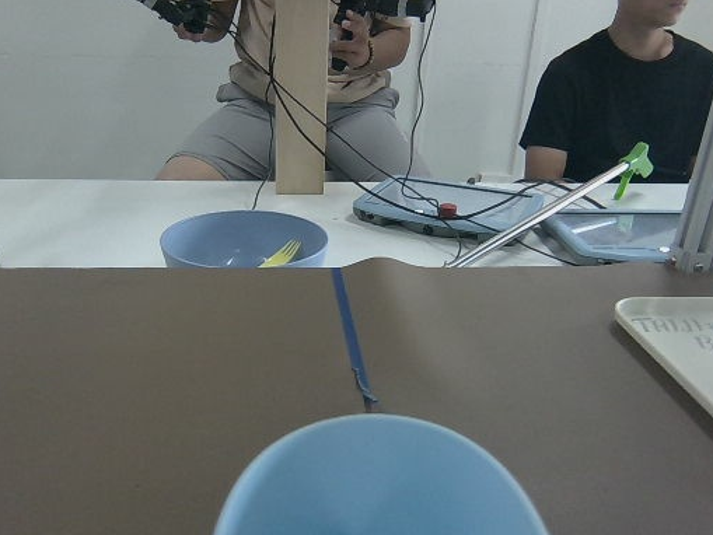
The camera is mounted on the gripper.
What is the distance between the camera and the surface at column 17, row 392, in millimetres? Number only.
448
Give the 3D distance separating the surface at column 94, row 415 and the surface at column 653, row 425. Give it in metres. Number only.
0.382
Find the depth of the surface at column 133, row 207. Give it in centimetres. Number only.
113.0
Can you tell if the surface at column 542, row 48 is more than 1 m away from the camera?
Yep
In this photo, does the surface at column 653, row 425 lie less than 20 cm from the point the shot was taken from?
Nope
